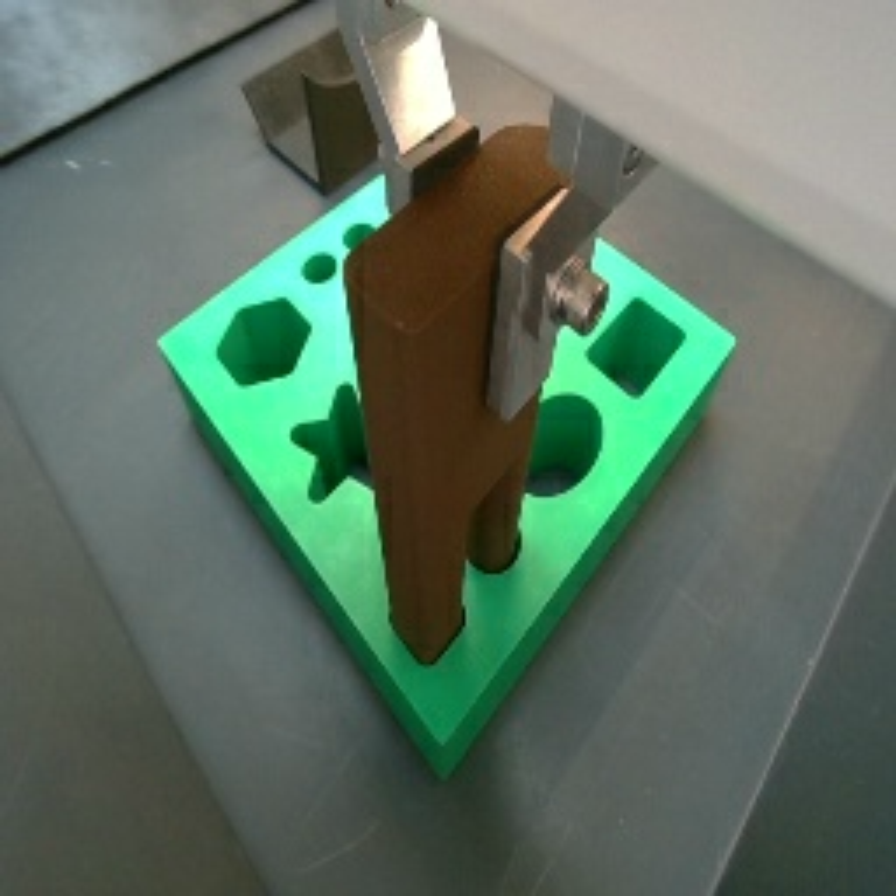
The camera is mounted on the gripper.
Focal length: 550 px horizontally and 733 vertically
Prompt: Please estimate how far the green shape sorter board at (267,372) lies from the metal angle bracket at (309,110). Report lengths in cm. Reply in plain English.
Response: It's about 16.8 cm.

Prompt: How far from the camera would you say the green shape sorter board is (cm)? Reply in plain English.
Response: I'd estimate 34.6 cm.

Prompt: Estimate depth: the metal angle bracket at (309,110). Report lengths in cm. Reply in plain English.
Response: The depth is 40.9 cm.

